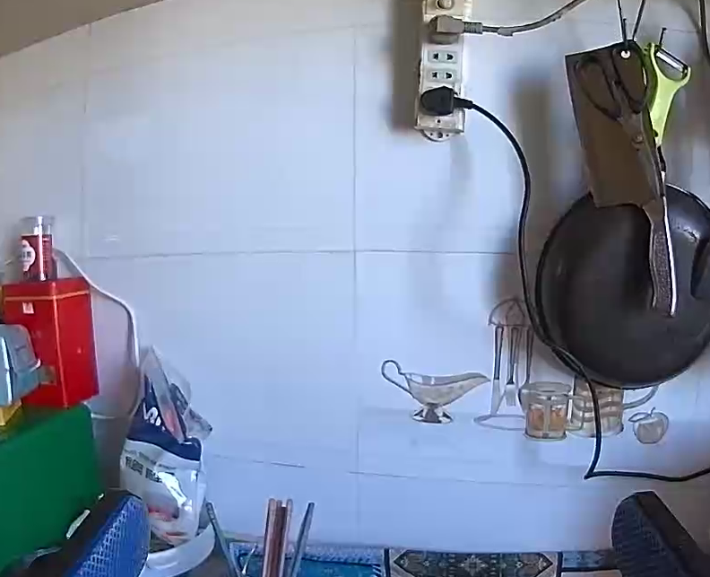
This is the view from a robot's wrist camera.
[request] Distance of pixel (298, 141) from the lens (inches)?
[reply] The depth is 27.3 in.
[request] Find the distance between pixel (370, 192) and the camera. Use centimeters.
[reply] Roughly 67.6 cm.
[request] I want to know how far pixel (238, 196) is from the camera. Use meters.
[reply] Its depth is about 0.721 m.
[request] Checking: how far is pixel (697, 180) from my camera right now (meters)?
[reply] Its depth is about 0.567 m.
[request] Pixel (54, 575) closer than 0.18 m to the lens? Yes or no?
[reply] yes
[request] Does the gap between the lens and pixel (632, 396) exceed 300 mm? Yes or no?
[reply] yes
